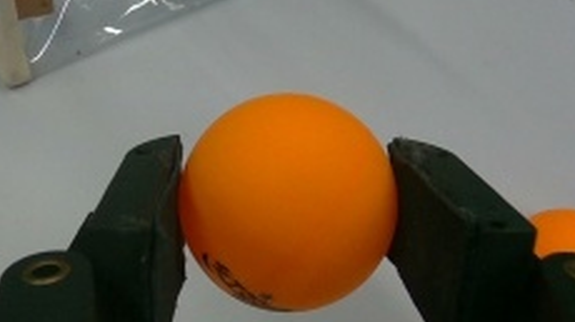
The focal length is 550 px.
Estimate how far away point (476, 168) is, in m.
0.235
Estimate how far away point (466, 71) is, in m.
0.272
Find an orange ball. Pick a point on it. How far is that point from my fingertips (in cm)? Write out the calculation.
Where the fingertips would meet: pixel (284, 180), depth: about 11.2 cm
Orange ball: pixel (288, 190), depth: about 7.3 cm
Ahead = object depth - fingertip depth = 7.3 - 11.2 = -3.9 cm
Right of the fingertips: about -0.3 cm
Down from the fingertips: about -0.1 cm
Total distance = sqrt(ahead^2 + right^2 + down^2) = sqrt((-3.9)^2 + (-0.3)^2 + (-0.1)^2) = 3.9 cm
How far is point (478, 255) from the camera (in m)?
0.067
